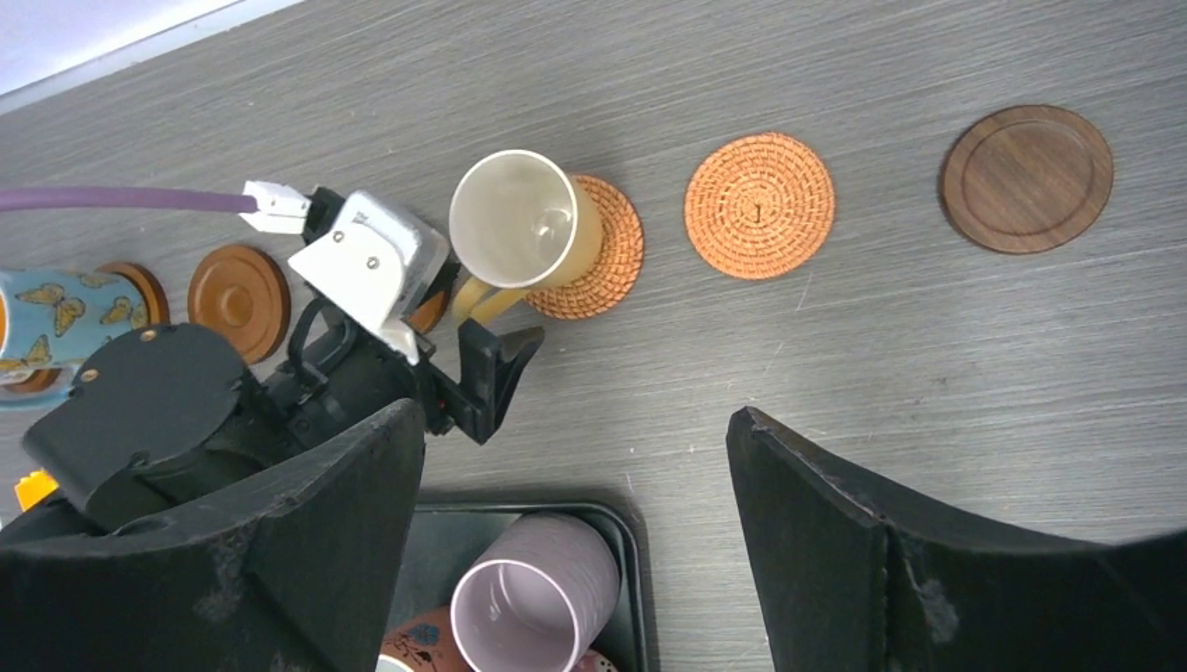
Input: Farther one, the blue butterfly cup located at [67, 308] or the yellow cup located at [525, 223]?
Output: blue butterfly cup
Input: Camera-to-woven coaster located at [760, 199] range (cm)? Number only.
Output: 41.3
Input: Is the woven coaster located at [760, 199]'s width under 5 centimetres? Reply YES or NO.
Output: NO.
